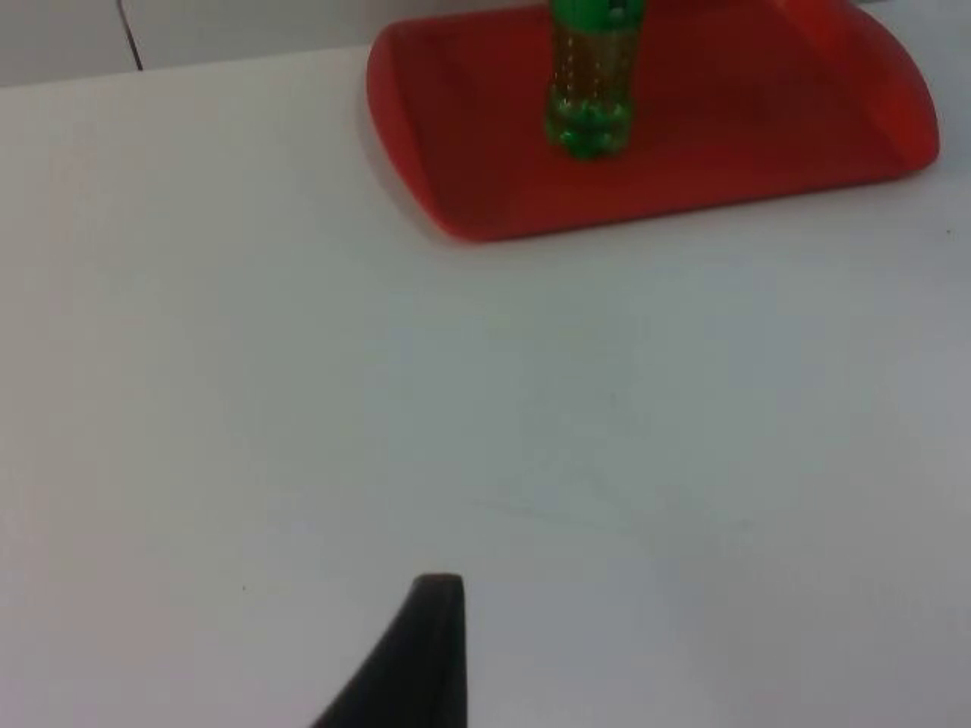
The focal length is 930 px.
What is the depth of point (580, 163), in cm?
63.4
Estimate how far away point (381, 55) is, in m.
0.67
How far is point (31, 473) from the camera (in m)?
0.47
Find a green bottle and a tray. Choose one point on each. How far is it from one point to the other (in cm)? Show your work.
Green bottle: pixel (595, 31), depth ≈ 56.2 cm
Tray: pixel (766, 97), depth ≈ 68.5 cm
Gap across the image ≈ 13.9 cm
Depth gap = 68.5 - 56.2 = 12.3 cm
Distance = √(gap across the image² + depth gap²) = √(13.9² + 12.3²) = 18.6 cm
